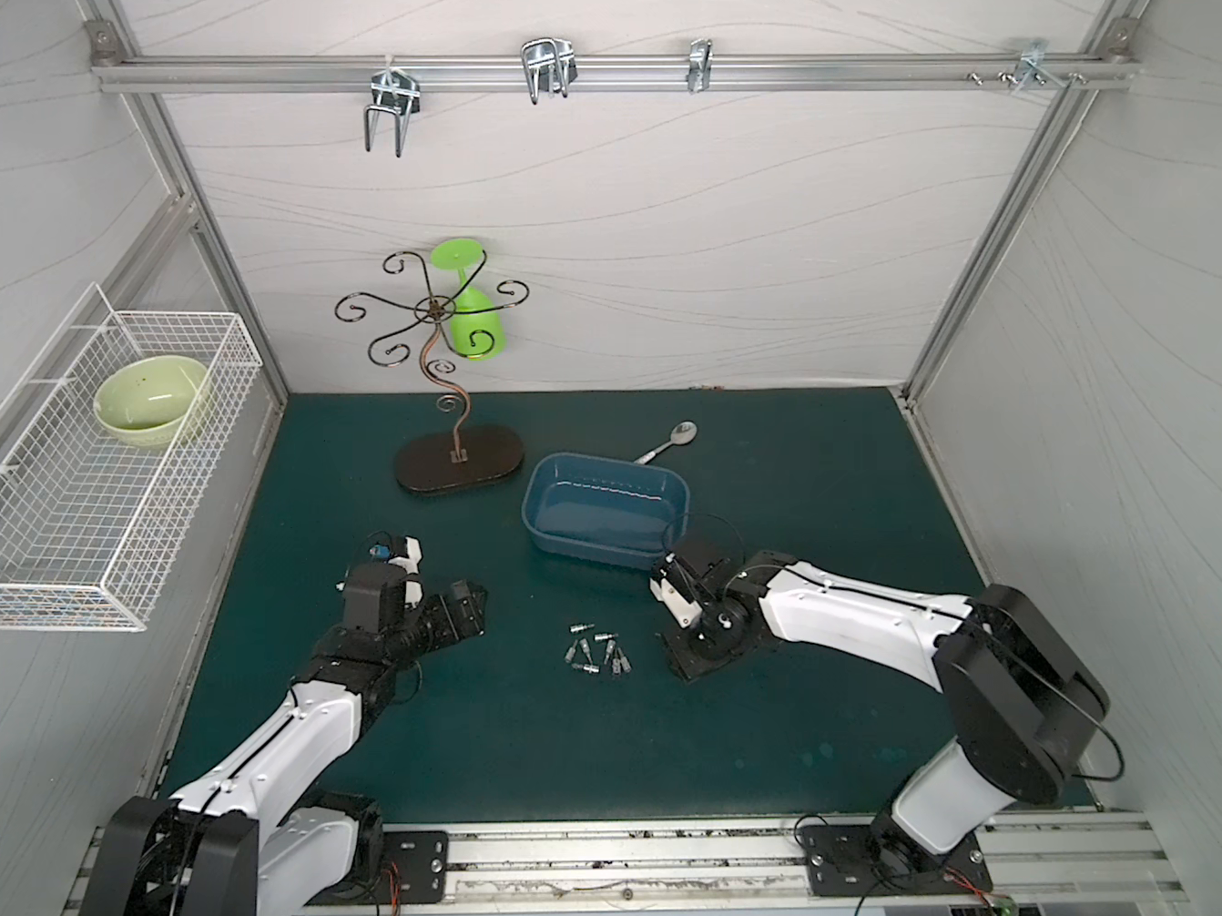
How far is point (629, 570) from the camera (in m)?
1.00
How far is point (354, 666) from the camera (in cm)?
65.1
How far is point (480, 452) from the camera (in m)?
1.13
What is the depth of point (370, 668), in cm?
65.1
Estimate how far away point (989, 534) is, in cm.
108.0
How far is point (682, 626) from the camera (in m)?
0.81
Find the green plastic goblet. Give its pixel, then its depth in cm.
(475, 331), 84.6 cm
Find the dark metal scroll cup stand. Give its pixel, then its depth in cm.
(433, 468), 109.3 cm
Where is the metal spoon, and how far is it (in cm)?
(684, 432), 116.1 cm
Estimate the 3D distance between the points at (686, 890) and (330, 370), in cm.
97.4
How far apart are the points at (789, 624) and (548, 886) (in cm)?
41.5
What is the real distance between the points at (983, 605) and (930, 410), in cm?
86.5
